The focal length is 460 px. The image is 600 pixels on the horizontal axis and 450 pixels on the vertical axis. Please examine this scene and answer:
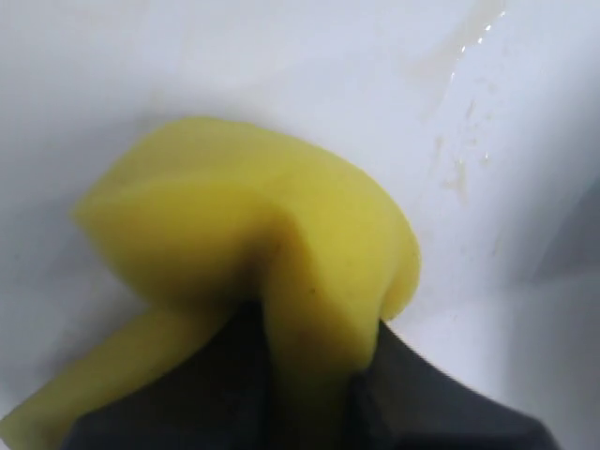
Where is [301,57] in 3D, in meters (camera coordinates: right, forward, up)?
(0.001, 0.152, 0.049)

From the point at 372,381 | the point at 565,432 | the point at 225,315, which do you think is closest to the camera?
the point at 372,381

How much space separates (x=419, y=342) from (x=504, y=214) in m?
0.050

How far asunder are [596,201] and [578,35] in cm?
5.6

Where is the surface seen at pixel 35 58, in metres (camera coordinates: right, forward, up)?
(-0.083, 0.146, 0.047)

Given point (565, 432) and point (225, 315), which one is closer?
point (225, 315)

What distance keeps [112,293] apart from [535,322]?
135 mm

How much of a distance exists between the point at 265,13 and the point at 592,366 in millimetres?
156

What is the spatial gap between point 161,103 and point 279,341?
90 millimetres

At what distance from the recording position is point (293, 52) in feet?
0.497

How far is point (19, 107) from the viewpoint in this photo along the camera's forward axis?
14.4 centimetres

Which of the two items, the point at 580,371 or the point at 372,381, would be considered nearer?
the point at 372,381

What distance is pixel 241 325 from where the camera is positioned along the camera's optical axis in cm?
10.4

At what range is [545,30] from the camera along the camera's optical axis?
15.5cm

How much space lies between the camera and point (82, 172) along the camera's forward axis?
145 millimetres

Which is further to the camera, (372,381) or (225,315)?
(225,315)

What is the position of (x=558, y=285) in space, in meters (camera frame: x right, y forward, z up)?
(0.084, 0.152, -0.026)

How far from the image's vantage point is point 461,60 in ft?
0.503

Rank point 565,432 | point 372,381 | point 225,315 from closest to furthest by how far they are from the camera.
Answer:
1. point 372,381
2. point 225,315
3. point 565,432

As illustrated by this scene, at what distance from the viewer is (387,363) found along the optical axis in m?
0.085

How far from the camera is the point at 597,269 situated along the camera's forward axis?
15.2cm

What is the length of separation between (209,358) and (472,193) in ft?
0.342

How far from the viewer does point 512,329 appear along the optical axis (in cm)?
15.0
